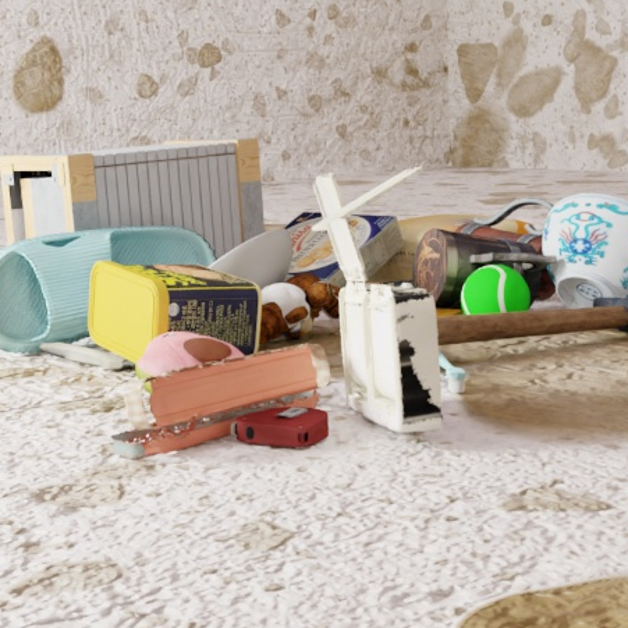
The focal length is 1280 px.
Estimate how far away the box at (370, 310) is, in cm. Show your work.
Edge pixels: (374, 187), (404, 433)
Physical size ≈ 17.3 cm
Apparent size = √((404 − 374)² + (433 − 187)²) = 248 px
Distance = focal length × physical size ÷ apparent size = 1280 × 17.3 ÷ 248 = 89.3 cm
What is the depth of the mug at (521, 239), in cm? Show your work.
Edge pixels: (536, 198), (536, 299)
Physical size ≈ 11.3 cm
Apparent size = 299 − 198 = 101 px
Distance = focal length × physical size ÷ apparent size = 1280 × 11.3 ÷ 101 = 143.2 cm
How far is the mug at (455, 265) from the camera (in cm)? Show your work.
Edge pixels: (412, 269), (546, 266)
Physical size ≈ 13.5 cm
Apparent size = √((546 − 412)² + (269 − 266)²) = 134 px
Distance = focal length × physical size ÷ apparent size = 1280 × 13.5 ÷ 134 = 129.0 cm
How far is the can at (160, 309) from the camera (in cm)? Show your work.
Edge pixels: (87, 310), (258, 318)
Physical size ≈ 15.1 cm
Apparent size = √((258 − 87)² + (318 − 310)²) = 171 px
Distance = focal length × physical size ÷ apparent size = 1280 × 15.1 ÷ 171 = 113.0 cm
